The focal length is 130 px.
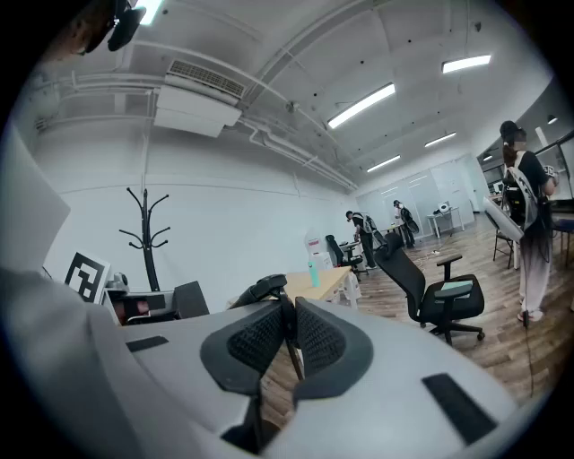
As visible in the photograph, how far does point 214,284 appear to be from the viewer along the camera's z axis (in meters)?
1.422

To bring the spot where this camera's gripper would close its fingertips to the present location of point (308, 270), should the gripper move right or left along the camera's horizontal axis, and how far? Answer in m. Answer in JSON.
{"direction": "right", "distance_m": 0.406}

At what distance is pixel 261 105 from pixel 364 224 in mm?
3836

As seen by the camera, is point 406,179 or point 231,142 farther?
point 406,179

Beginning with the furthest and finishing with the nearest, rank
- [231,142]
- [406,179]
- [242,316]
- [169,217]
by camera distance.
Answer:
[406,179] > [231,142] > [169,217] > [242,316]

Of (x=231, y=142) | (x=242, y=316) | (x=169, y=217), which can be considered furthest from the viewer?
(x=231, y=142)

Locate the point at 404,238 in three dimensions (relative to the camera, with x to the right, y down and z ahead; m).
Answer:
(4.568, 0.281, 4.421)

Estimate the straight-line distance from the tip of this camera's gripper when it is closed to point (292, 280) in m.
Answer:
1.770

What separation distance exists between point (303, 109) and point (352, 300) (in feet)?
13.047

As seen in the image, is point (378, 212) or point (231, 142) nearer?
point (231, 142)

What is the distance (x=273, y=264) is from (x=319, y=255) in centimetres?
110.9

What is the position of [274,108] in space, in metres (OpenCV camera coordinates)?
(-0.316, -2.714, 2.418)

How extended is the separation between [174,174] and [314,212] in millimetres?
3220

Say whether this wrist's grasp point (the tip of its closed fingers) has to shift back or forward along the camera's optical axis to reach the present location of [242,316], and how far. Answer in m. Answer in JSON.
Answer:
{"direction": "back", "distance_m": 0.033}

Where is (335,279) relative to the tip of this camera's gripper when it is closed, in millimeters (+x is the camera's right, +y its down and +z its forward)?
(481, 439, 1193)

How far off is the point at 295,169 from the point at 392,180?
433.7 centimetres

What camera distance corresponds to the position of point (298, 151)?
2.797 m

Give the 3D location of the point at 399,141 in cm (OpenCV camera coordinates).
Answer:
(446.7, -363.7, 400.3)

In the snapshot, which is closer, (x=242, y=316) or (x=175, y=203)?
(x=242, y=316)

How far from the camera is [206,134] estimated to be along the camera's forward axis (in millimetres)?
1665

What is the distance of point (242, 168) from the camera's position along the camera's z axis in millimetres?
2329

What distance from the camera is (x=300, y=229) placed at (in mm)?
3006

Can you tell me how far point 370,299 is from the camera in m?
2.129

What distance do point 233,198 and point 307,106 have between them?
112.74 inches

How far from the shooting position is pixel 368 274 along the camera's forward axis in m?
3.404

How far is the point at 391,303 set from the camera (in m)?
1.754

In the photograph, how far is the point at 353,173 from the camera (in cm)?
597.0
